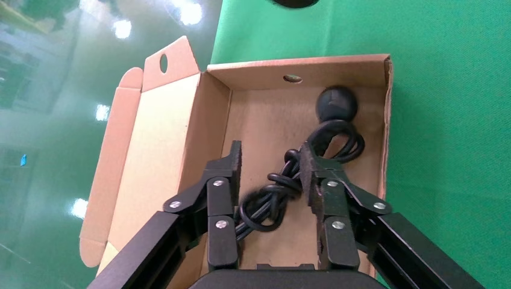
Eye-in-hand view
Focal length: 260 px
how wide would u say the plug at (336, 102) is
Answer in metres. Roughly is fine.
0.04 metres
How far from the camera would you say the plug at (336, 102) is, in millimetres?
239 millimetres
